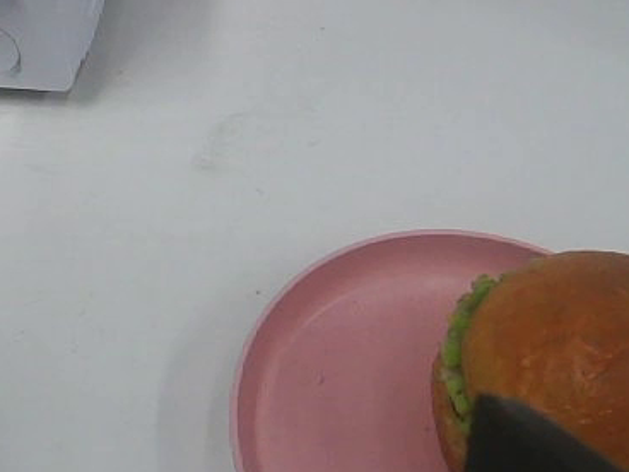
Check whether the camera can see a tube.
No.
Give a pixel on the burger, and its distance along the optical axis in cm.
[600, 378], 29 cm
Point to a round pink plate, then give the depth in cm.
[335, 447], 38 cm
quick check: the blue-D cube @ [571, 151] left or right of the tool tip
I don't see any blue-D cube in this image.
